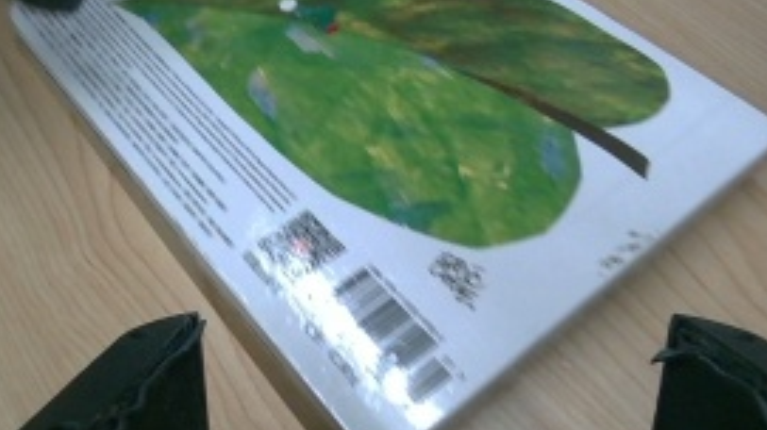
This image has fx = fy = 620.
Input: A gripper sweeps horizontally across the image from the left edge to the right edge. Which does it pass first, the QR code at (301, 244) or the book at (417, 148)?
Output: the QR code
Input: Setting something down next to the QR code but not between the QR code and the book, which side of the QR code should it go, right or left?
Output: left
